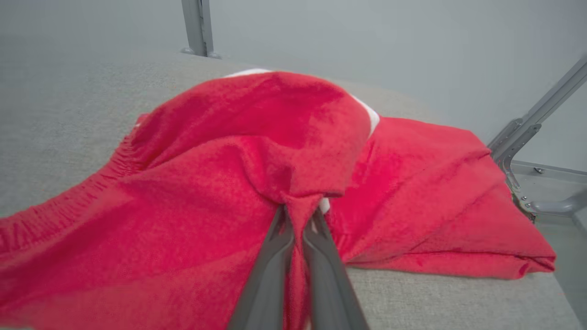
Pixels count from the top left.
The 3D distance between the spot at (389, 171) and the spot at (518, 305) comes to 124 mm.
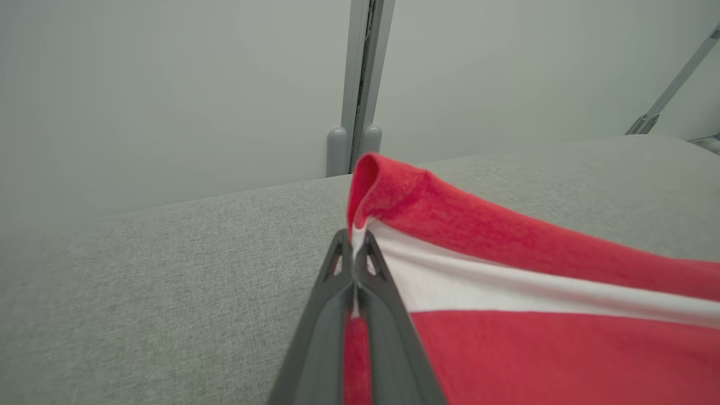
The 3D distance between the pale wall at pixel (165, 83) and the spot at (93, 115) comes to 111 mm.
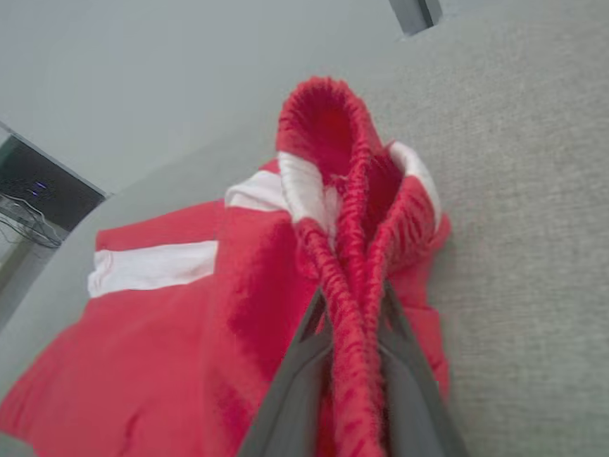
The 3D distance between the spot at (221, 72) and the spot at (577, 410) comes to 770 mm.
